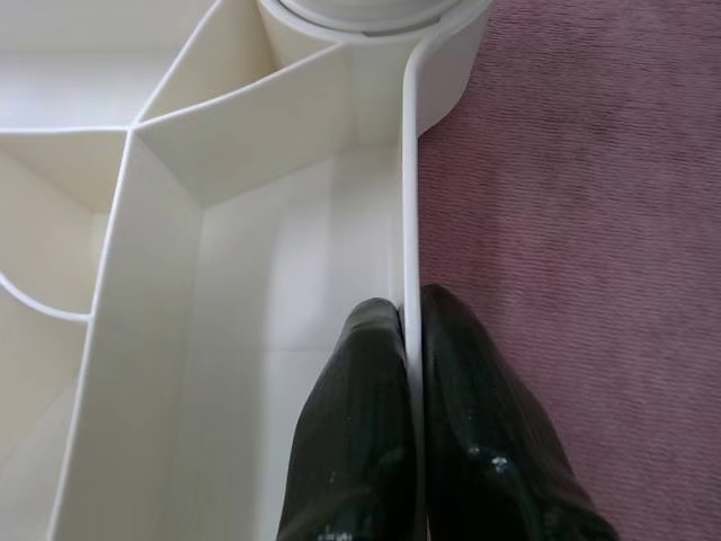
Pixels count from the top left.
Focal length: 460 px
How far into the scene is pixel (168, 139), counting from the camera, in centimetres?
13.0 centimetres

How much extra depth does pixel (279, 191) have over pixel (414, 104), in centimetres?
5.9 centimetres

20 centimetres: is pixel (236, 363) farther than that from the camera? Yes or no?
no

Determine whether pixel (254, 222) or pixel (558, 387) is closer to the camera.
pixel (558, 387)

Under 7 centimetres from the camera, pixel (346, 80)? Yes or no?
no

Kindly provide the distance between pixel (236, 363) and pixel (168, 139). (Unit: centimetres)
6.9 centimetres

